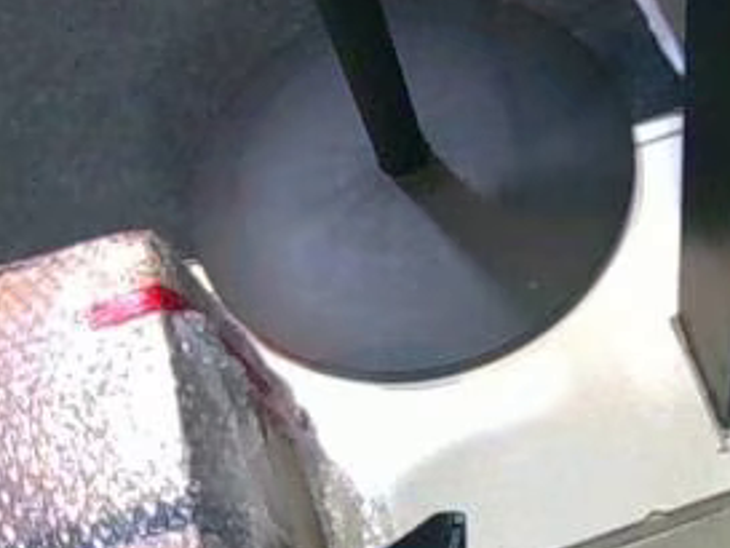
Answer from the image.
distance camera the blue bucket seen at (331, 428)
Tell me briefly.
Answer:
This photo doesn't show any blue bucket.
